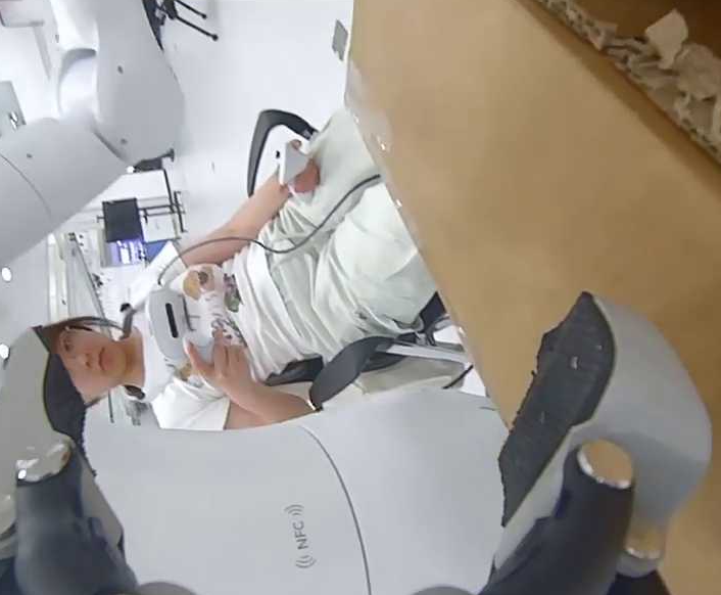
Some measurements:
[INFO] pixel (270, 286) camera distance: 0.922 metres
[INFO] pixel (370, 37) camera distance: 0.238 metres
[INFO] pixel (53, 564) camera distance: 0.060 metres
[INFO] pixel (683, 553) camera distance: 0.140 metres
